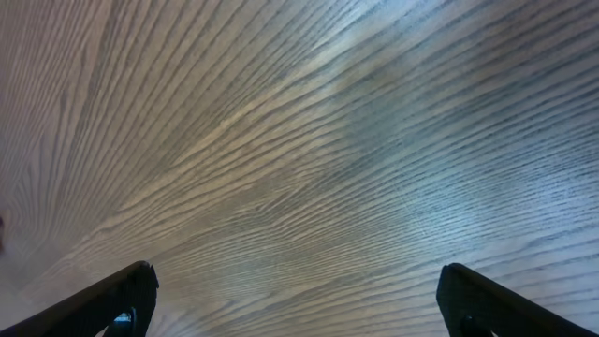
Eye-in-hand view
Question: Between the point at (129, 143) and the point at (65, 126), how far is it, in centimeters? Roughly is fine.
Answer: Approximately 9 cm

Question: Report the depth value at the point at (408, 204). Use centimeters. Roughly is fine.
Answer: Approximately 20 cm

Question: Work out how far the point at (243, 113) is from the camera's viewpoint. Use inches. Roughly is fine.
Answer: Approximately 9 in

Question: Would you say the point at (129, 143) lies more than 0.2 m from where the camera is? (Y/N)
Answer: Y

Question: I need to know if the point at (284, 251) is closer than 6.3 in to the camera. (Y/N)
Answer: N

